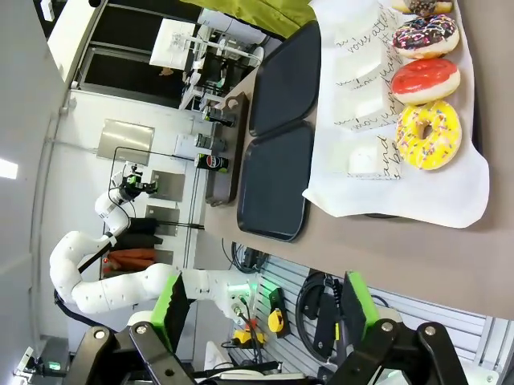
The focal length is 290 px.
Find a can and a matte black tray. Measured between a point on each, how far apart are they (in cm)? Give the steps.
Can: at (207, 162), depth ≈ 104.2 cm
Matte black tray: at (275, 174), depth ≈ 68.5 cm
Gap in the image plane ≈ 23.1 cm
Depth gap = 104.2 - 68.5 = 35.7 cm
Distance = √(gap in the image plane² + depth gap²) = √(23.1² + 35.7²) = 42.5 cm
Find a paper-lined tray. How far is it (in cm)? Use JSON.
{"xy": [448, 196], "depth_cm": 27.9}
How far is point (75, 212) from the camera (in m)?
3.786
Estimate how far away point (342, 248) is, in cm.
46.5
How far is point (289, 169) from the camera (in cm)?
62.8
